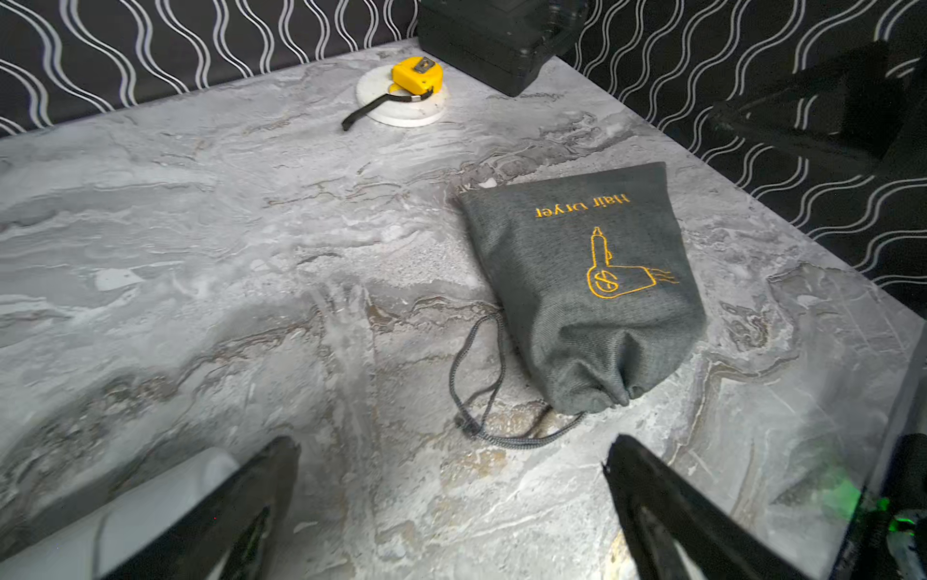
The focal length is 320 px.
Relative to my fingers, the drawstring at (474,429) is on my right.
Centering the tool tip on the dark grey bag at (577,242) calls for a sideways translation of 10.3cm to the right.
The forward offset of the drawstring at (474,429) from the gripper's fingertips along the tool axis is 10.6cm.
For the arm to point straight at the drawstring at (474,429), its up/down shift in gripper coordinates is 12.0cm down.
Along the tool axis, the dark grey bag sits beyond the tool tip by 19.5cm.
